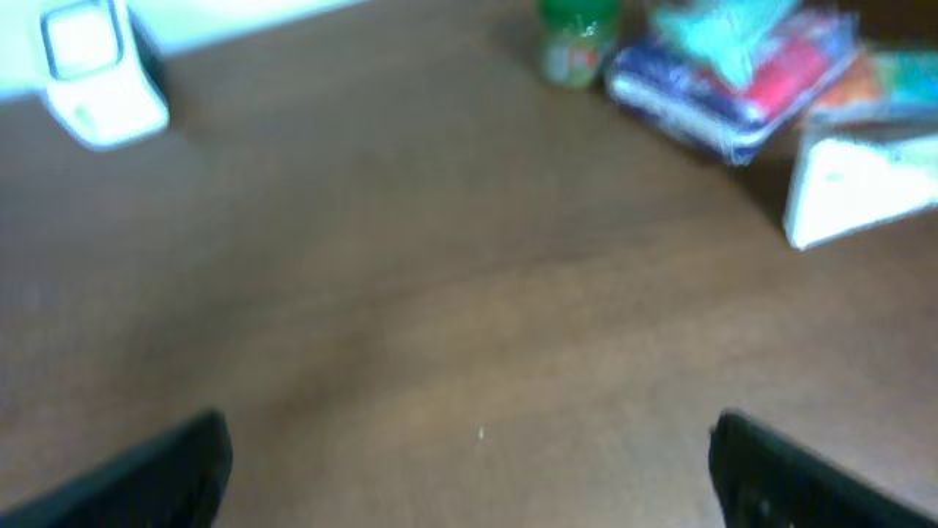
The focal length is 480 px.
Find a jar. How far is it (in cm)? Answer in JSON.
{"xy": [581, 21], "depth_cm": 39.1}
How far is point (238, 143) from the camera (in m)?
0.464
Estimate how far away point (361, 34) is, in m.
0.526
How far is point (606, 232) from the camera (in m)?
0.367
